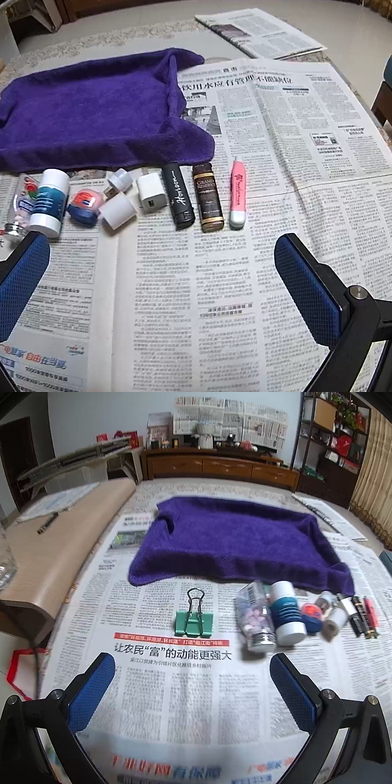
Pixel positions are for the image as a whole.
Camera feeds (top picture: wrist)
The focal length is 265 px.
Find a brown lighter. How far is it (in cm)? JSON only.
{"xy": [208, 198], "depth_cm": 26.6}
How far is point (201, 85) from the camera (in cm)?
40.6
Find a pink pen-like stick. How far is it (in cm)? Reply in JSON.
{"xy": [237, 193], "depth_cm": 26.3}
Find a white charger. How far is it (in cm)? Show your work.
Position in the image: (151, 196)
Endpoints: (145, 175), (157, 211)
Size in pixels = √((157 - 145)² + (211 - 175)²) = 38 px
Actual size ≈ 4.1 cm
Distance = focal length · actual size / size in pixels = 265 · 4.1 / 38 = 28.6 cm
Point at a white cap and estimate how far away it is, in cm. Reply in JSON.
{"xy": [120, 211], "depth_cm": 25.6}
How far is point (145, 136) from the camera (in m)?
0.298
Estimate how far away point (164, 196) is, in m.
0.266
